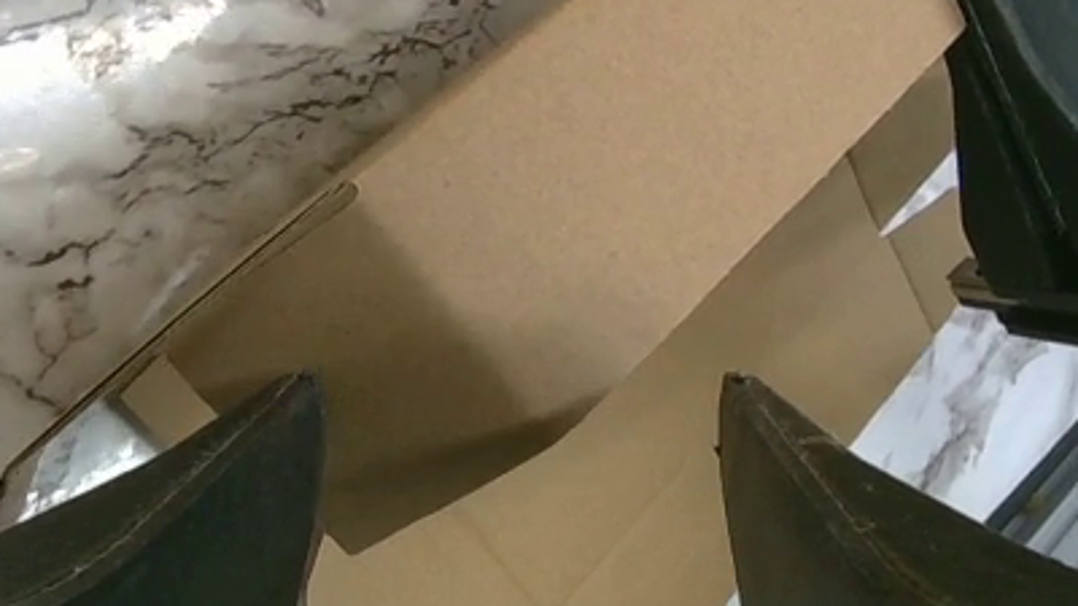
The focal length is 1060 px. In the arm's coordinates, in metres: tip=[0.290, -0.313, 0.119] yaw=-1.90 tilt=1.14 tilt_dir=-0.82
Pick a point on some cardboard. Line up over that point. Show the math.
Cardboard: pixel (637, 214)
Spot straight below the gripper: (488, 399)
Error right in the image ≈ 0.020 m
Error up in the image ≈ 0.028 m
Image right, in the arm's axes = (cos(yaw), sin(yaw)) = (cos(-1.90), sin(-1.90)) = (-0.323, -0.946)
Image up, in the arm's axes = (-sin(yaw), cos(yaw)) = (0.946, -0.323)
Move = error right × image right + error up × image up = 0.020 × (-0.323, -0.946) + 0.028 × (0.946, -0.323) = (0.020, -0.028) m
Target = tip + move = (0.290, -0.313) + (0.020, -0.028) = (0.310, -0.341) m
Distance to move = √(0.020² + (-0.028)²) = 0.034 m
Lined up before moving (within 0.02 m)? 0.034 ≥ 0.02, so no
